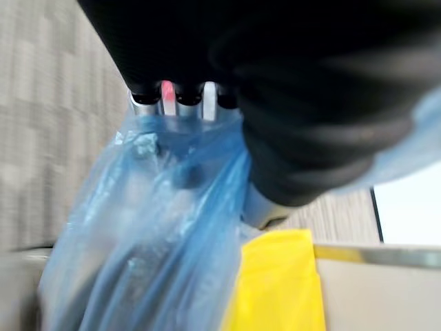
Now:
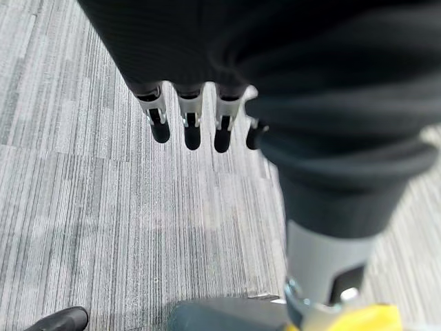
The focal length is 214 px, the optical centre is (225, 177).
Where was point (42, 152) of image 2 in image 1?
out of view
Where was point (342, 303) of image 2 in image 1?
moved
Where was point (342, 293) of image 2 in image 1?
moved
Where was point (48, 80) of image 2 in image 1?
out of view
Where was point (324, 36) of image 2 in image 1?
on the gripper
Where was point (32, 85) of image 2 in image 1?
out of view
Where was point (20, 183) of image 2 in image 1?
out of view
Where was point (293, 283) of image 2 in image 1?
moved
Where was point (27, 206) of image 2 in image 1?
out of view
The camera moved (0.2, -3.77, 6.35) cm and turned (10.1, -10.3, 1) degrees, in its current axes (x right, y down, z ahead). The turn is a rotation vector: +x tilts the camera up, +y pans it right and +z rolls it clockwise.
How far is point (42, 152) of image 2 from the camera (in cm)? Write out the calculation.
Same point in image 1: out of view, so can't triangulate
Depth ≈ 46.5 cm
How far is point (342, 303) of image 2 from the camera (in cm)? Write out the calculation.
Same point in image 1: it moved, so can't triangulate
Depth ≈ 11.4 cm
